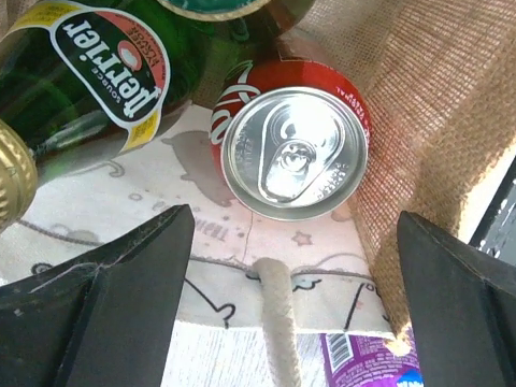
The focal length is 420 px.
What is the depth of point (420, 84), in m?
0.16
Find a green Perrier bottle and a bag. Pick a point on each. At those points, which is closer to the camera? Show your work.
Green Perrier bottle: at (96, 72), depth ≈ 11.7 cm
Bag: at (440, 16), depth ≈ 16.8 cm
Comparison: 11.7 < 16.8
Closer: green Perrier bottle
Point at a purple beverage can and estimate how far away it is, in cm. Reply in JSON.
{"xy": [375, 385], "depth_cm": 23.3}
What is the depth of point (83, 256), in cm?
9.5
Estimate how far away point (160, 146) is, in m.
0.20
